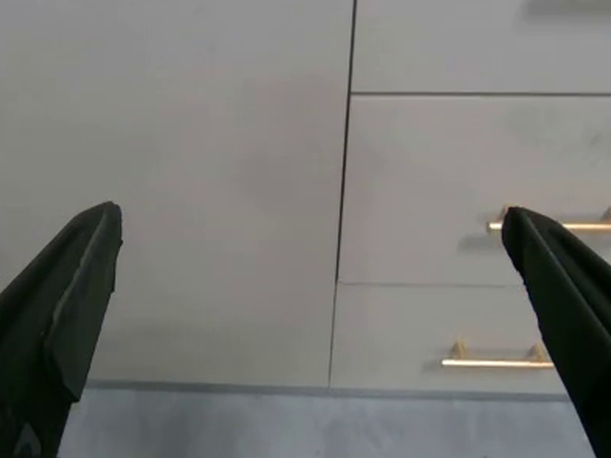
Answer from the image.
What's the depth of the drawers at (x=530, y=187) in this frame? Reply in plain English. -> Approximately 48.6 cm.
what depth is the surface at (x=240, y=329) at
Reply in plain English. -> The surface at (x=240, y=329) sits about 68.1 cm away.
Estimate the distance that separates the drawers at (x=530, y=187) and the surface at (x=145, y=360). Reply in plain English. -> Estimated: 56.6 cm.
From this vantage point, how far off is the surface at (x=413, y=248)? Reply in plain English. -> I'd estimate 55.0 cm.
distance camera the surface at (x=130, y=295)
Reply in plain English. -> Roughly 62.6 cm from the viewpoint.
From this vantage point, how far off is the surface at (x=504, y=144)? Reply in plain English. -> That's 45.3 cm.
If you stretched a string from the surface at (x=117, y=14) straight to the surface at (x=504, y=144), how long would it be? Reply in plain English. -> That's roughly 33.1 cm.
